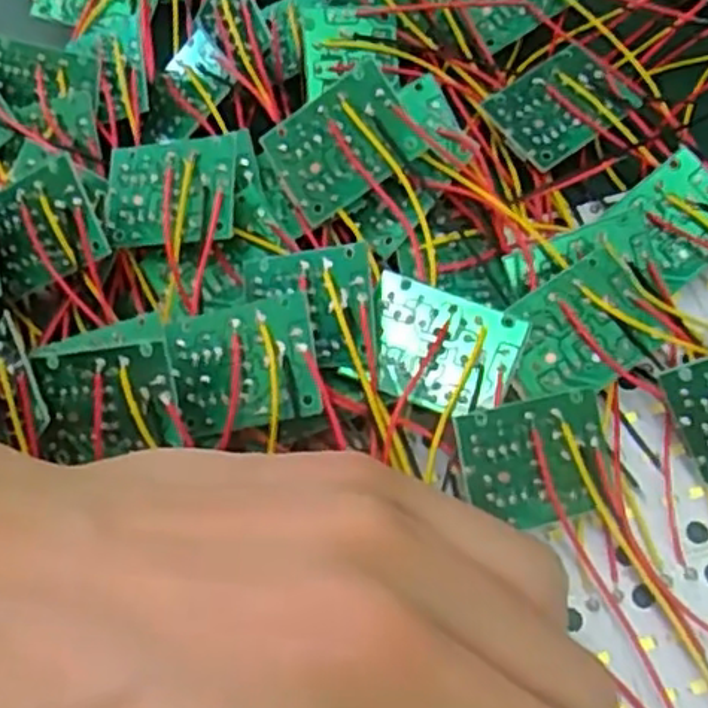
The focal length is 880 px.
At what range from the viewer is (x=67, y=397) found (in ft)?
0.622

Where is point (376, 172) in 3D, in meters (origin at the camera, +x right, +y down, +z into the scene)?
(0.005, -0.043, 0.206)

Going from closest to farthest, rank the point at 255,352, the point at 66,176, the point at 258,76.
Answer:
the point at 255,352
the point at 66,176
the point at 258,76

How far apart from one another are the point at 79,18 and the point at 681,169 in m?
0.178

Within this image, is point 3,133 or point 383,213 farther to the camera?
point 3,133

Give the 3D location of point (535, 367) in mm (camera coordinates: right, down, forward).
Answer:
(39, 3, 189)

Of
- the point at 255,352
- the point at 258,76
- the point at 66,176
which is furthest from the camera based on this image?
the point at 258,76

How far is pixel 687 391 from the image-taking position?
183 mm

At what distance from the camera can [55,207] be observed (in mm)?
209

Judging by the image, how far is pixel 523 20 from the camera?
243mm

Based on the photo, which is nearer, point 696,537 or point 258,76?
point 696,537

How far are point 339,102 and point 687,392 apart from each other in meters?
0.103

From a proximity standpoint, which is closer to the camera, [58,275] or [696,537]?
[696,537]

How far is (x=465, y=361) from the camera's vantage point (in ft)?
0.608

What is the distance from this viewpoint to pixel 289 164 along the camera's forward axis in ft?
0.701

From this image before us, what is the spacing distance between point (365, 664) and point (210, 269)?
124mm

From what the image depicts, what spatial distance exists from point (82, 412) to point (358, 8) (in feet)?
0.424

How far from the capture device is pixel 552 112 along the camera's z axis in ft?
0.732

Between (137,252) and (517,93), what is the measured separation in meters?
0.107

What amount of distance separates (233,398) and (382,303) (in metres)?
0.038

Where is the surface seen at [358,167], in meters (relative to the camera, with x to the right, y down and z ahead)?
(0.001, -0.044, 0.207)

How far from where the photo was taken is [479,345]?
0.185 m

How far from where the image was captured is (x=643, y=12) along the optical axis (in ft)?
0.790
